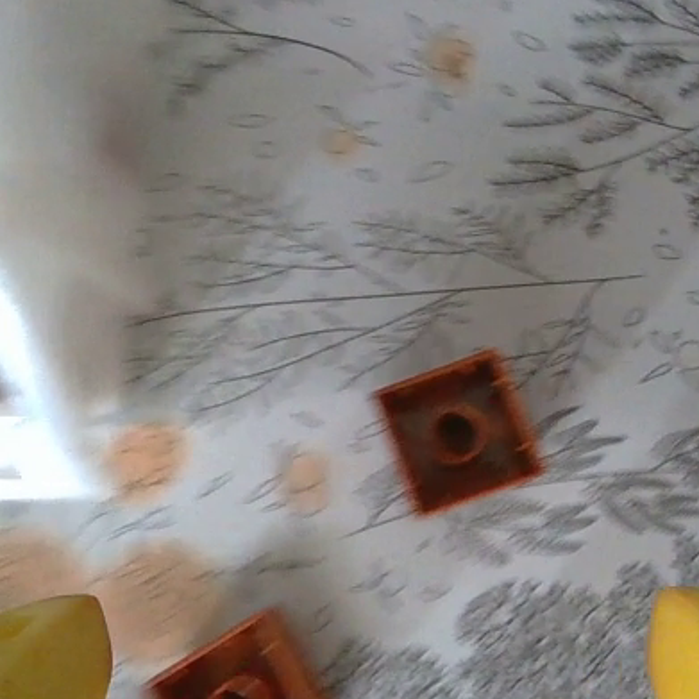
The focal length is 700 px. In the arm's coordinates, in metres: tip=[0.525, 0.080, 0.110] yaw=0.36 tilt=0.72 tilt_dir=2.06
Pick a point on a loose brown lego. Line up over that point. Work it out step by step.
Loose brown lego: at (458, 433)
Where the gripper would land: (413, 595)
Error right in the image ~ 0.012 m
Error up in the image ~ 0.038 m
Image right, in the arm's axes = (cos(yaw), sin(yaw)) = (cos(0.36), sin(0.36)) = (0.936, 0.352)
Image up, in the arm's axes = (-sin(yaw), cos(yaw)) = (-0.352, 0.936)
Move = error right * image right + error up * image up = 0.012 * (0.936, 0.352) + 0.038 * (-0.352, 0.936) = (-0.002, 0.040) m
Goal = tip + move = (0.525, 0.080) + (-0.002, 0.040) = (0.523, 0.120) m
Distance to move = sqrt((-0.002)**2 + 0.040**2) = 0.040 m
Lined up already (within 0.02 m)? 0.040 >= 0.02, so no
